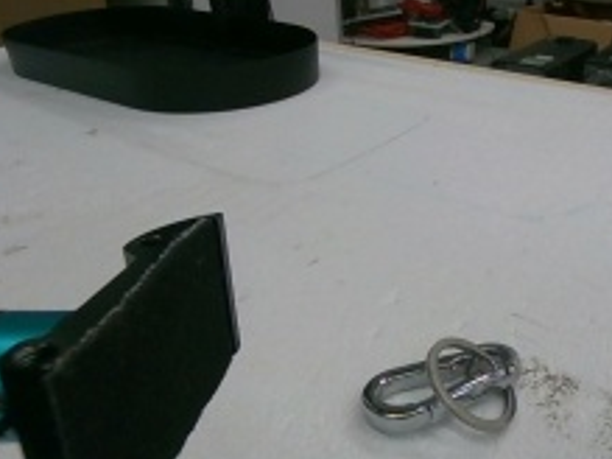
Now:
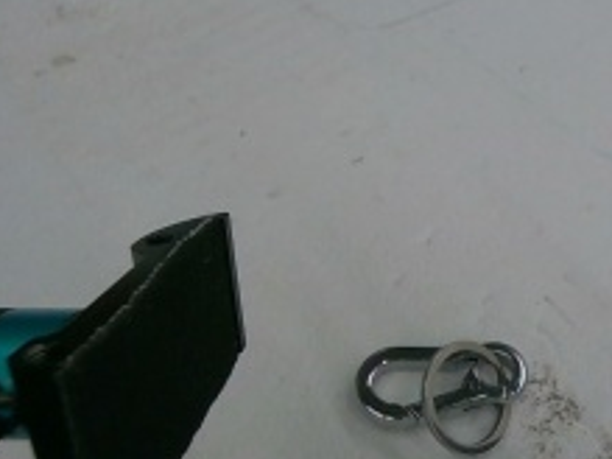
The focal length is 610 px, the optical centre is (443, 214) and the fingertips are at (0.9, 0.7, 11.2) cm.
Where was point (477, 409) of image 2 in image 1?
[484, 396]
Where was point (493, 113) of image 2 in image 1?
[421, 211]
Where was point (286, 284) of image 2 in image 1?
[272, 355]
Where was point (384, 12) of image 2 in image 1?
[307, 170]
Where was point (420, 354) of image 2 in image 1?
[415, 372]
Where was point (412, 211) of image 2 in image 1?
[373, 283]
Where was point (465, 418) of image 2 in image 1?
[476, 405]
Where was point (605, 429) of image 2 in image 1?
[604, 389]
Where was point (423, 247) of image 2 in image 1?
[393, 305]
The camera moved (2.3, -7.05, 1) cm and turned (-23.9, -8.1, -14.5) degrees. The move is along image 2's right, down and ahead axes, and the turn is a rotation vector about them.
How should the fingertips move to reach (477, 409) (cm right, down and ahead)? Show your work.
In image 1: (484, 396)
Lens distortion: small
With the camera's turn undone = (484, 396) rotated by (23.9, 8.1, 14.5) degrees = (555, 154)
Disparity in y = 154 - 409 = -255 px
Pixels from centre = 154 - 214 = -60 px
Depth = (focal length * move down - pixels from centre * move ahead) / disparity = (610 * (-7.05) - (-60) * 1) / (-255) = (-4300.5 - (-60)) / (-255) = -4240.5 / (-255) = 16.6 cm
Right of the camera = (x - centre x) * depth / focal length = (477 - 443) * 16.6 / 610 = 0.9 cm
Down from the camera = (y - centre y) * depth / focal length = (409 - 214) * 16.6 / 610 = 5.3 cm
From the fingertips = (right, down, depth) - fingertips = (0.9, 5.3, 16.6) - (0.9, 0.7, 11.2) = (0.0, 4.6, 5.4) cm
Would closing now pinch that exact spot? no
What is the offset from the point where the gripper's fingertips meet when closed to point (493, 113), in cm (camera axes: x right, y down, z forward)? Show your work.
In image 1: (421, 211)
Lens distortion: small
With the camera's turn undone = (421, 211) rotated by (23.9, 8.1, 14.5) degrees = (546, -53)
Disparity in y = -53 - 113 = -166 px
Pixels from centre = -53 - 214 = -267 px
Depth = (focal length * move down - pixels from centre * move ahead) / disparity = (610 * (-7.05) - (-267) * 1) / (-166) = (-4300.5 - (-267)) / (-166) = -4033.5 / (-166) = 24.3 cm
Right of the camera = (x - centre x) * depth / focal length = (493 - 443) * 24.3 / 610 = 2.0 cm
Down from the camera = (y - centre y) * depth / focal length = (113 - 214) * 24.3 / 610 = -4.0 cm
From the fingertips = (right, down, depth) - fingertips = (2.0, -4.0, 24.3) - (0.9, 0.7, 11.2) = (1.1, -4.7, 13.1) cm
Would closing now pinch that exact spot? no
